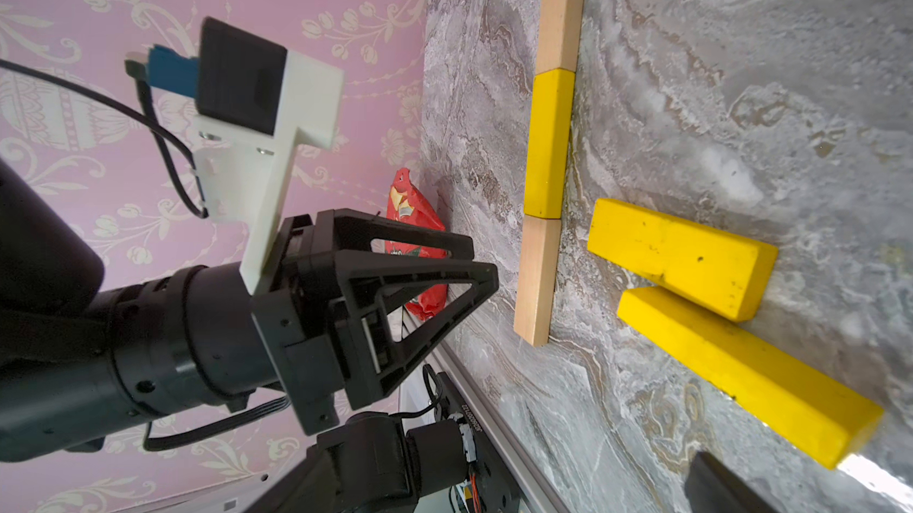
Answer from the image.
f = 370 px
Input: State the up/down offset of the yellow bar at [554, 84] from the gripper's pointing line in the tool frame.
[A] 80 mm up [B] 80 mm down
Output: [A] 80 mm up
Input: Does the end effector have to travel left to line up with the yellow block at [803, 404]?
[A] Yes [B] No
Output: [B] No
Input: Along the approach direction, how far must the gripper still advance to reach the wooden block at [539, 248]?
[A] 177 mm [B] 84 mm [C] 370 mm [D] 774 mm
Output: [A] 177 mm
Input: Horizontal alignment with the wooden block at [539, 248] requires moving which way, left or right?
[A] left [B] right
Output: [B] right
Input: Looking down the gripper's axis, how far ahead of the tips is the yellow bar at [554, 84]?
[A] 201 mm [B] 133 mm [C] 305 mm
Output: [A] 201 mm
Input: Estimate how much forward motion is left before the fingertips draw level with the yellow block at [803, 404]. Answer in millimeters.
Output: 22 mm
